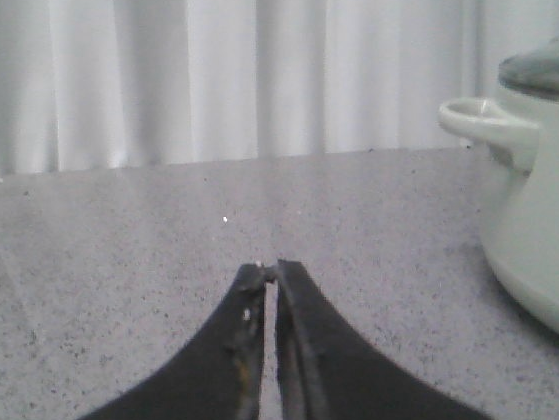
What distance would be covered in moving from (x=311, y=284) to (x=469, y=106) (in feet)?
0.845

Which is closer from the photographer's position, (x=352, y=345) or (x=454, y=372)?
(x=352, y=345)

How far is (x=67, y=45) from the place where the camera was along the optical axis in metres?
0.631

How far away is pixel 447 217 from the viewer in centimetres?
46.0

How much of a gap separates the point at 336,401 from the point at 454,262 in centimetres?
34.6

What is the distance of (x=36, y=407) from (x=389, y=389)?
0.867 feet

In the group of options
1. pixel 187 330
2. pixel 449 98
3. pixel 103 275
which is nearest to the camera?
pixel 187 330

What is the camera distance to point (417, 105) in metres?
0.650

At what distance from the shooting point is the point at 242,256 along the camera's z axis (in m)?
0.417

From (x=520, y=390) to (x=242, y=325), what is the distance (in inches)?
8.88

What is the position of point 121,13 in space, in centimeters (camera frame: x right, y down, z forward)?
(-20.1, -25.0, 61.3)

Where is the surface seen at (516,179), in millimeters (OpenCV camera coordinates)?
(129, -17, 273)

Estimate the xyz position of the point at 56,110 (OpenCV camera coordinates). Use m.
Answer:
(-0.307, -0.137, 0.670)

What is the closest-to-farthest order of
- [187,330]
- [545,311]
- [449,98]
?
[545,311], [187,330], [449,98]

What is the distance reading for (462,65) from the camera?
2.065ft

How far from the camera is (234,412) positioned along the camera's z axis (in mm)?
57

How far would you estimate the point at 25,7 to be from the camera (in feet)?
2.105

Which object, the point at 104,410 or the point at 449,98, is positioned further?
the point at 449,98

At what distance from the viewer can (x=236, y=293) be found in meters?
0.097

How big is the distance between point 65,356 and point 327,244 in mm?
217

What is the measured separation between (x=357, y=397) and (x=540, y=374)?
0.248m

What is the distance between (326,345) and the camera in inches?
3.07

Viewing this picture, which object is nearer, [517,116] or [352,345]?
[352,345]
